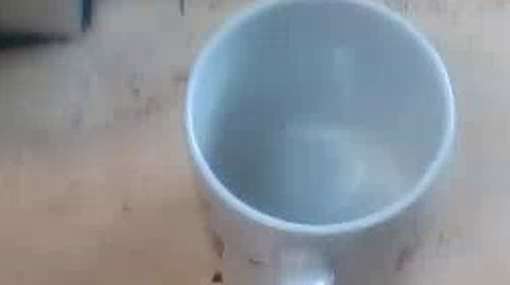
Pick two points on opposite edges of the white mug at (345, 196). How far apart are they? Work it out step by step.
Physical span: about 7.7 cm
Edges: (212, 233), (450, 168)
Span in the image = sqrt((450 - 212)^2 + (233 - 168)^2) = 247 px
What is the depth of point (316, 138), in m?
0.45
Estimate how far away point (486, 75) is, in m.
0.48
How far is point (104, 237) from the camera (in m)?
0.45
